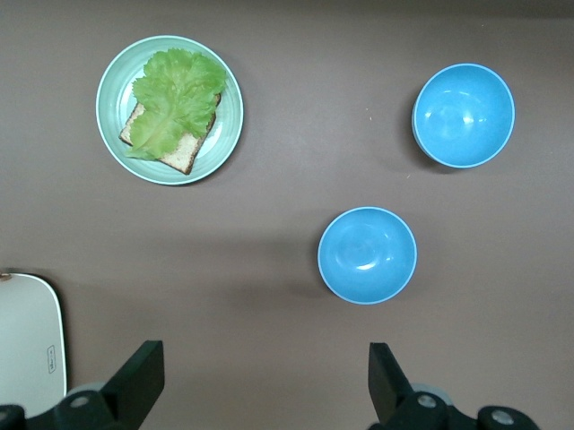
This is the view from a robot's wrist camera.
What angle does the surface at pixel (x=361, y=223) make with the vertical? 61°
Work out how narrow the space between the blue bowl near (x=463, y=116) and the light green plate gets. 9.0 inches
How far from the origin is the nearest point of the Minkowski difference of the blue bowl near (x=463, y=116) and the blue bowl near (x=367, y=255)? 3.7 inches
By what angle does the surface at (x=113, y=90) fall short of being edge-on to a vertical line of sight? 61°
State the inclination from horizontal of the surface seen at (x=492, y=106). 52°
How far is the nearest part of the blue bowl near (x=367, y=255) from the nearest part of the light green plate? 6.7 inches
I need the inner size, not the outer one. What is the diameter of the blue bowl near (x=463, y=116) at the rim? 4.9 inches
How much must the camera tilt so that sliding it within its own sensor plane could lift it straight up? 85°
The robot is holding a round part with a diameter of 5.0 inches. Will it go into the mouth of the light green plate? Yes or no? yes
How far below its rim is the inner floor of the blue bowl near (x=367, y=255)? 1.6 inches
